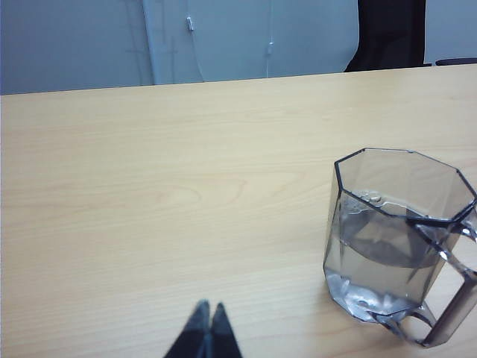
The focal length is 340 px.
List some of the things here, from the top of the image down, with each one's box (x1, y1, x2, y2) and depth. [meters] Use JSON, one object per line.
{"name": "black office chair", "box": [345, 0, 426, 72], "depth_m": 1.368}
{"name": "transparent gray plastic mug", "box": [323, 148, 477, 347], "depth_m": 0.177}

